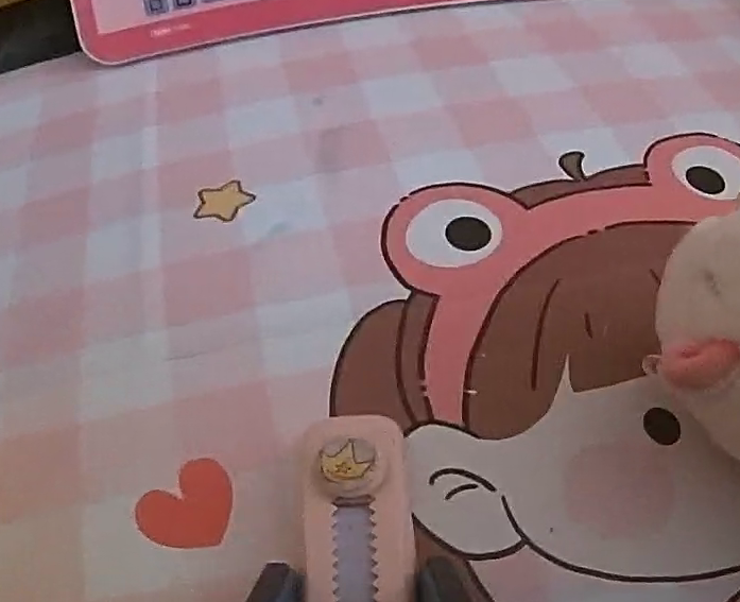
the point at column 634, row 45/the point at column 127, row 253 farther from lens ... point at column 634, row 45
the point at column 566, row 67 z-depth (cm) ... 30.1
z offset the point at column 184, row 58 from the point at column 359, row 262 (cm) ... 9.3
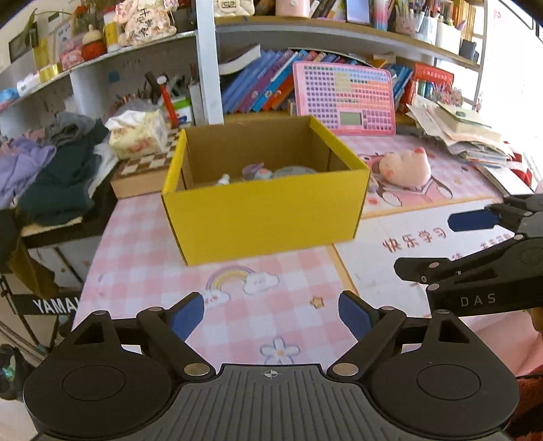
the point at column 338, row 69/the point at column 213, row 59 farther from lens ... point at column 338, row 69
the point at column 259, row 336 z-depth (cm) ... 26.0
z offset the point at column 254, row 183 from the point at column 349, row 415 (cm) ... 21.7
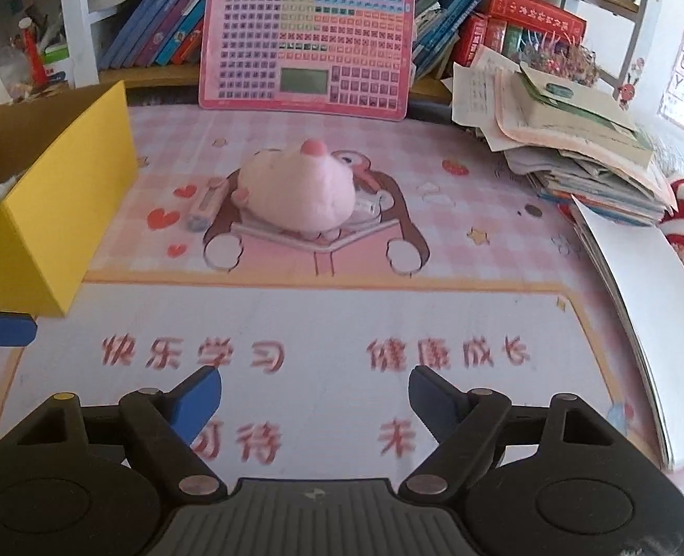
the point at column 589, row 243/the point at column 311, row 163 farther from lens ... point at column 589, row 243
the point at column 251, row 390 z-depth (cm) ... 24.7
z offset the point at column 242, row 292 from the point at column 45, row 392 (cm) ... 9.0
